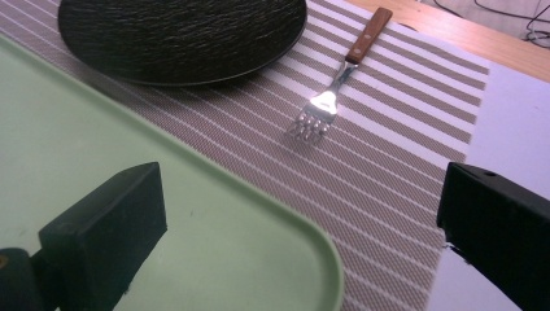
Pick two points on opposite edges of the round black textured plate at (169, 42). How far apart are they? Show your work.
Physical size ≈ 17.4 cm
Edge pixels: (65, 42), (295, 42)
Apparent size = 295 − 65 = 230 px
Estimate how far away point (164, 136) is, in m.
0.18
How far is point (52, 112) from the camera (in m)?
0.20
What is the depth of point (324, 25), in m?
0.27
